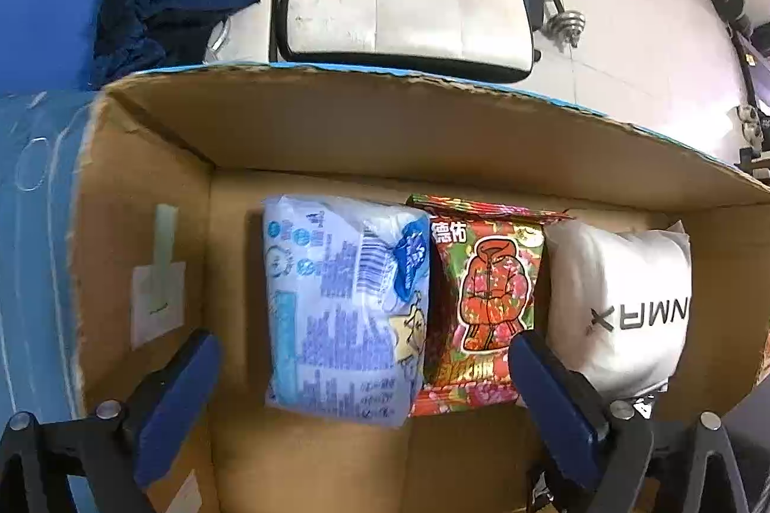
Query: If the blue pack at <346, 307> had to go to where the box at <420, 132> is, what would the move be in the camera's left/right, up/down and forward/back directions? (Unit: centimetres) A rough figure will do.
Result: right by 3; up by 6; back by 2
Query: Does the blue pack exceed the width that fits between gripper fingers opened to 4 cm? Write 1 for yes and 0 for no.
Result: 1
